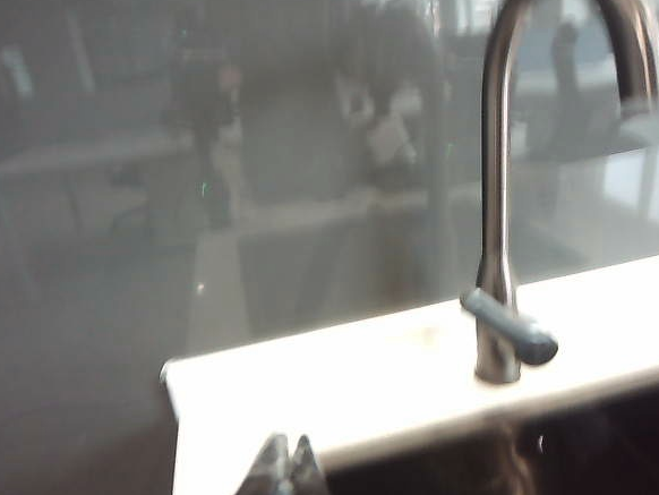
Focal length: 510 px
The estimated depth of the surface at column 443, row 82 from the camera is 20.1 inches.
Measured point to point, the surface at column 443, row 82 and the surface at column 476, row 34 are 2.1 inches apart.
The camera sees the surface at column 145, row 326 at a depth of 21.1 inches.
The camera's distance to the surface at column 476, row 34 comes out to 19.7 inches.
